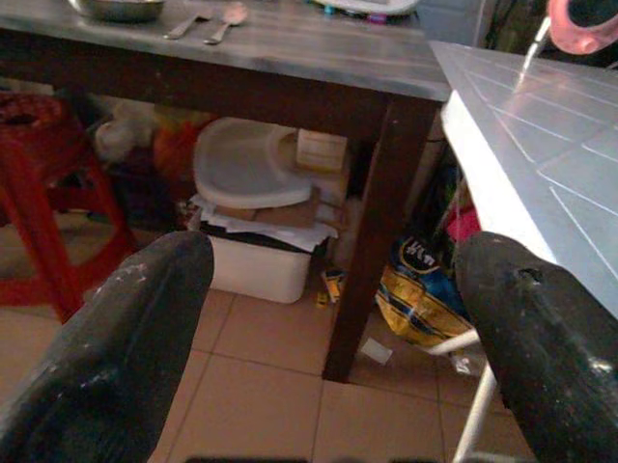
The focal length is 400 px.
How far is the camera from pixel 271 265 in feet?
3.15

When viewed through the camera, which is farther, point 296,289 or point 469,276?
point 296,289

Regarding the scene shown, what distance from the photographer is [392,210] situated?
1.952 ft

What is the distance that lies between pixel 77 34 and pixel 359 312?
627 millimetres

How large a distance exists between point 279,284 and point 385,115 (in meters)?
0.60

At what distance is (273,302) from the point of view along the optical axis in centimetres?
105.2

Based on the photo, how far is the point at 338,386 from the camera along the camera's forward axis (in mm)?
892

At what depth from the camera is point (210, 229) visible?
937 mm

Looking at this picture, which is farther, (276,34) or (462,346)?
(462,346)

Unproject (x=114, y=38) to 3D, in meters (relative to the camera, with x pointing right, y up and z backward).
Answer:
(-0.251, 0.240, -0.473)

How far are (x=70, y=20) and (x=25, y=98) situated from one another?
500 mm

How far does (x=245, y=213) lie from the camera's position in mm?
943

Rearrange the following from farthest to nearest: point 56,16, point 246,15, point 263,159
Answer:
point 263,159 → point 246,15 → point 56,16

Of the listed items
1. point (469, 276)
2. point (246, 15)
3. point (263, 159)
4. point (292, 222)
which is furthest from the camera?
point (263, 159)

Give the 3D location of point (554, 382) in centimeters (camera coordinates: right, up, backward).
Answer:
(3.9, -2.5, -6.4)

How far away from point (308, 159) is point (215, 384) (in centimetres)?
61.1

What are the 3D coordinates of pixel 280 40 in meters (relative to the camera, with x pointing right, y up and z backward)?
(-0.052, 0.264, -0.533)

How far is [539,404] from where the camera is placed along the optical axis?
68 millimetres

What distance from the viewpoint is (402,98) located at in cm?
48.4

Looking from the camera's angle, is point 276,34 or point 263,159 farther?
point 263,159

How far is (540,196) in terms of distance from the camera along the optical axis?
26.0 cm

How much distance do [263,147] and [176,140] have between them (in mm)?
245

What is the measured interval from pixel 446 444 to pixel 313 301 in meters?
0.46
